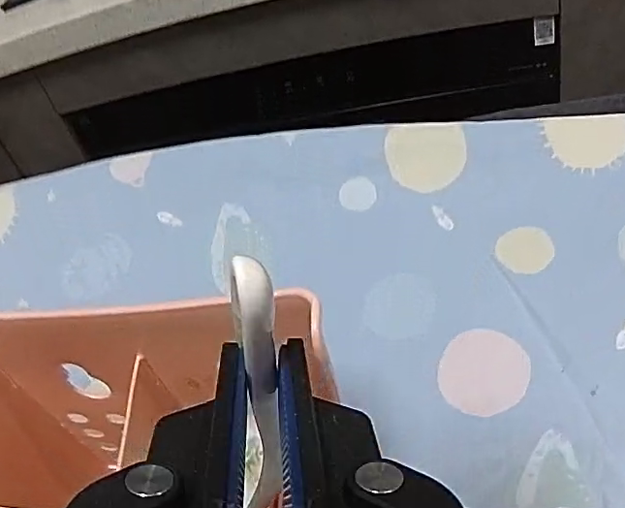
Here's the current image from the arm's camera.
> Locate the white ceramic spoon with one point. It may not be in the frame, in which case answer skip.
(x=256, y=330)
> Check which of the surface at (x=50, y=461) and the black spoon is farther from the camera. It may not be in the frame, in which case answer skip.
skip
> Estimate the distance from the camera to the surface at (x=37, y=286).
37.8 centimetres
